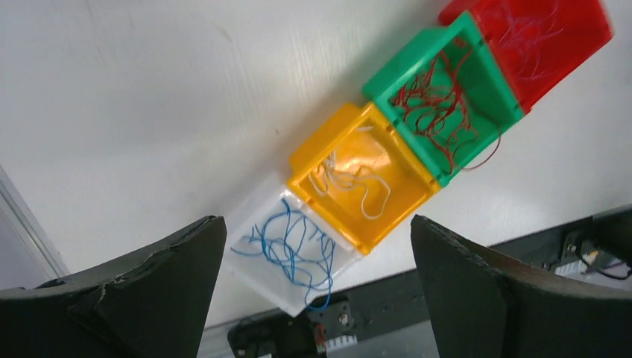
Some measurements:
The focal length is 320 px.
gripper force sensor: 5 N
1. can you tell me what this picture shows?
a row of small colored bins with thin cables or strings in them sits on a pale surface, with two dark gripper fingers at the bottom of the view.
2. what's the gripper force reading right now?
the gripper force sensor reads 5 N.
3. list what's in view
white, yellow, green and red bins, thin blue, white and red strands, dark gripper fingers, a pale surface
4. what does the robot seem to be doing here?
it looks like it's sorting thin cables or strings into bins by color.
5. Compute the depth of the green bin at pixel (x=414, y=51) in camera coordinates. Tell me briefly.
About 338 mm.
